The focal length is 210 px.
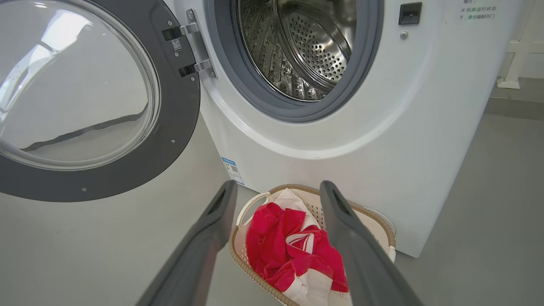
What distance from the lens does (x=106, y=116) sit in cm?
40.6

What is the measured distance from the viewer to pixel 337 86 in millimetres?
342

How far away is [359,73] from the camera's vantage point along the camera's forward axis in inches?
12.16

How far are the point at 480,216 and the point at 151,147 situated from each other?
83.0 centimetres

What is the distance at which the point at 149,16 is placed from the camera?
38.9 cm

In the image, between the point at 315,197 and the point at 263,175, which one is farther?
the point at 263,175

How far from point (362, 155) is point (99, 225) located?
95.3 cm

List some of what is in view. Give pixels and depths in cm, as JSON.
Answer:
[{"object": "cream basket", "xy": [255, 204], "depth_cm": 50.7}, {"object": "white washing machine", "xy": [361, 140], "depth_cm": 36.2}]

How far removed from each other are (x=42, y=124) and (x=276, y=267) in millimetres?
513

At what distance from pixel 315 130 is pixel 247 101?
0.184 metres

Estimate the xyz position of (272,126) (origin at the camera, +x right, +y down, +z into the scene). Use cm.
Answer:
(0.4, -10.3, 49.7)

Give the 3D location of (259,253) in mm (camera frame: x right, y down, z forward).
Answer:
(-27, 201, 500)

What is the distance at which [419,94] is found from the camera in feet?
0.865

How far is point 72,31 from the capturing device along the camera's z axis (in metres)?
0.329

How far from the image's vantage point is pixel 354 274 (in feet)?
0.225

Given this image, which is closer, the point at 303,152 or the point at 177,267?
the point at 177,267

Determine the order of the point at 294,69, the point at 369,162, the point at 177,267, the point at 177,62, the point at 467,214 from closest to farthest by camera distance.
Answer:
the point at 177,267
the point at 369,162
the point at 177,62
the point at 467,214
the point at 294,69

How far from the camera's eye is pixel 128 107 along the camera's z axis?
16.63 inches
